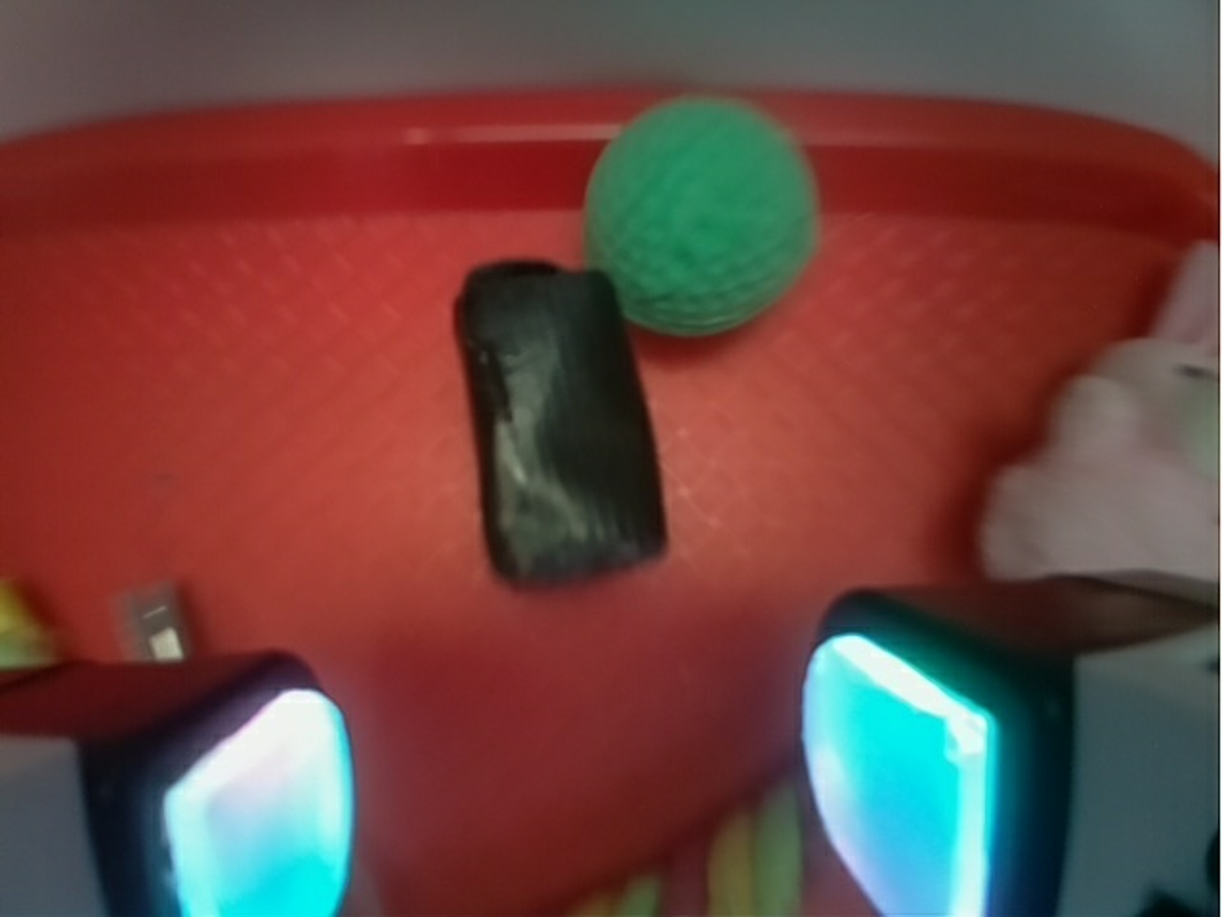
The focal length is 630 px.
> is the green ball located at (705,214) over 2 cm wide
Yes
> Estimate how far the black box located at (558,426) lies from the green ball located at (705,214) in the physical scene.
The vector from the green ball located at (705,214) to the black box located at (558,426) has a length of 4.2 cm.
